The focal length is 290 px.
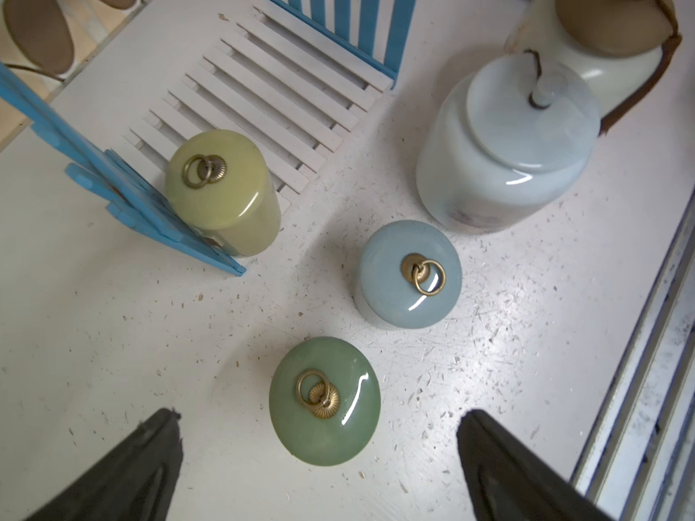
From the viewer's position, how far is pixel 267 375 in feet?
0.93

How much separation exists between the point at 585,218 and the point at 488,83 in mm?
203

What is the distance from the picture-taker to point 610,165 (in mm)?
358

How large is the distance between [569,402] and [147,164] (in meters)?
0.50

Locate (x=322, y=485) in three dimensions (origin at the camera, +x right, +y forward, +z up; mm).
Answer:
(-24, 265, -192)

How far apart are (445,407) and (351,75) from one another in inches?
14.39

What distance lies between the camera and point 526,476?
0.07 m

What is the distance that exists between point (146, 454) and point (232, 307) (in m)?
0.23

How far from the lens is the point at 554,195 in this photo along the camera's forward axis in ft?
0.80

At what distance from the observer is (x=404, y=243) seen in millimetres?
224

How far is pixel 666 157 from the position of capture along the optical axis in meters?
0.36

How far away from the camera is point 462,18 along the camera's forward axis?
39.8 cm

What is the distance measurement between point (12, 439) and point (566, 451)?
52.5 cm

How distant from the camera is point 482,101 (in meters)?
0.23

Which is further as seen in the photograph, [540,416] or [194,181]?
[540,416]

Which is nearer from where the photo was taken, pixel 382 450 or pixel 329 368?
pixel 329 368

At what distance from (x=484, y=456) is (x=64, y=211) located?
44.2 cm

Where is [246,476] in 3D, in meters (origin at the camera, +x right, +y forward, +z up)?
(-0.095, 0.262, -0.187)

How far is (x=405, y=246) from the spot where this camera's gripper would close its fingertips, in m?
0.15

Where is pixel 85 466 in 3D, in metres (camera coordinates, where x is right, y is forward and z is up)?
(-0.248, 0.253, -0.183)

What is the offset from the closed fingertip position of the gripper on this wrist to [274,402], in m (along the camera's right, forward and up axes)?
(-0.043, 0.104, -0.042)

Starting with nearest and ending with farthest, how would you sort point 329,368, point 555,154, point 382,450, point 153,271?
point 329,368 → point 555,154 → point 382,450 → point 153,271

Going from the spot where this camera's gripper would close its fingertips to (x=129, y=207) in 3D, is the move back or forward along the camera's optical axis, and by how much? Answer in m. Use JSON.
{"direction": "forward", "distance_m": 0.063}

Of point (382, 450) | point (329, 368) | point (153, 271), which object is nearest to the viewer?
point (329, 368)

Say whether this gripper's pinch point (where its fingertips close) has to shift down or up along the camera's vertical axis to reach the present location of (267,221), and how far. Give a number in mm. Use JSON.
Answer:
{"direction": "up", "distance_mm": 82}

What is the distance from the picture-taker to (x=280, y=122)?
34.2 cm
